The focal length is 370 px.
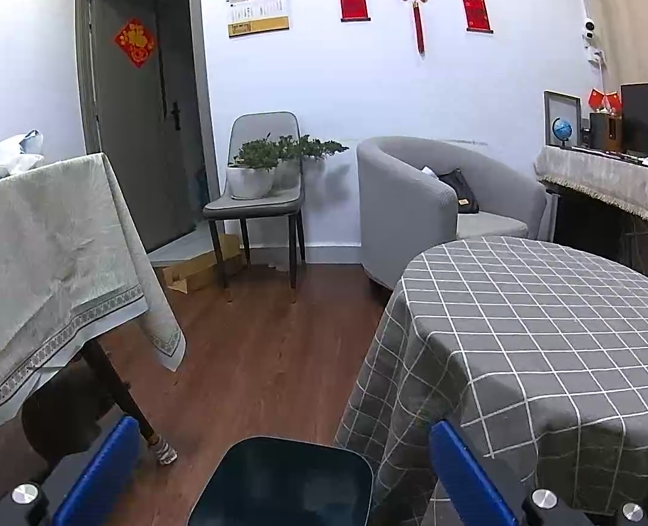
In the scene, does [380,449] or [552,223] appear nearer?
[380,449]

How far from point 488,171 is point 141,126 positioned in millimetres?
2221

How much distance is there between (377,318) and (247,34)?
153.0 centimetres

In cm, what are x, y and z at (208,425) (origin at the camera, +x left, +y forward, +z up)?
(30.5, 88.9, -43.2)

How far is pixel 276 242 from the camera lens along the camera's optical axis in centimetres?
200.7

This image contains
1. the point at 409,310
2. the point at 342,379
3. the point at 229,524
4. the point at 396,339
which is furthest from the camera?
the point at 342,379

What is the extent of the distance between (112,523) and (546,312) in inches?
35.15

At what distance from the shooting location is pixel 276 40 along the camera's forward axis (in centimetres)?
163.6

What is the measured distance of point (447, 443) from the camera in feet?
0.323

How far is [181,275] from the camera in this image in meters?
1.841

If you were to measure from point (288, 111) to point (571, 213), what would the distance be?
4.849ft

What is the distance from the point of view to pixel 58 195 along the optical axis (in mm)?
423

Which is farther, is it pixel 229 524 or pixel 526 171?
pixel 526 171

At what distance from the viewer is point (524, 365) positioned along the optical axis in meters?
0.279

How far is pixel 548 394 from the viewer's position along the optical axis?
239 millimetres

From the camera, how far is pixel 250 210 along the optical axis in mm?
1469

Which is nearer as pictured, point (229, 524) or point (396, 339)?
point (396, 339)

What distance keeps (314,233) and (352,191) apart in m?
0.304

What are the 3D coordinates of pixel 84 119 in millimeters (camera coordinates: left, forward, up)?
(1444, 1845, 961)

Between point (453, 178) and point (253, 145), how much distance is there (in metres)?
0.893

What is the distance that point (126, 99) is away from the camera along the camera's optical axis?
211.6 cm

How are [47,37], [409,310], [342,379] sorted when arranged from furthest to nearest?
[47,37] > [342,379] > [409,310]

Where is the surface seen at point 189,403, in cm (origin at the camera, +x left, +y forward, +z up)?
(38.8, 96.8, -40.5)
